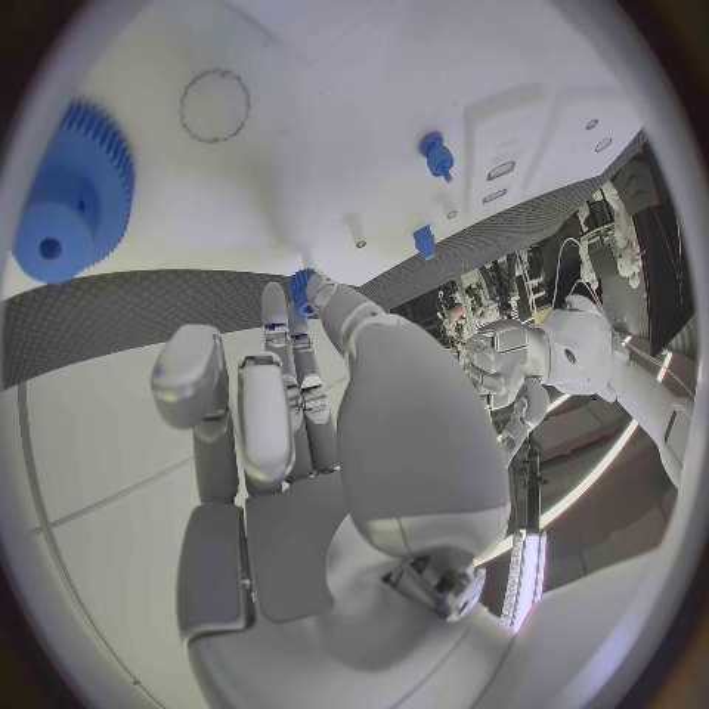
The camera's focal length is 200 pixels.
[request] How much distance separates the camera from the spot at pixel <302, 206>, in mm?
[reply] About 102 millimetres.
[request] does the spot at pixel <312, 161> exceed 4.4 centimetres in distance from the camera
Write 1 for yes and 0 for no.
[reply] 1
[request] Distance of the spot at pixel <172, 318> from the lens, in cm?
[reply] About 15.3 centimetres.
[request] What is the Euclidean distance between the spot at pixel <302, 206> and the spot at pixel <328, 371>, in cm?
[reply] About 117.8 centimetres.
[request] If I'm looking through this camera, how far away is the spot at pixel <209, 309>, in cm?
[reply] About 17.9 centimetres.
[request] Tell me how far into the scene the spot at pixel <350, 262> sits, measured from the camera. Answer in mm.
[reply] About 208 millimetres.
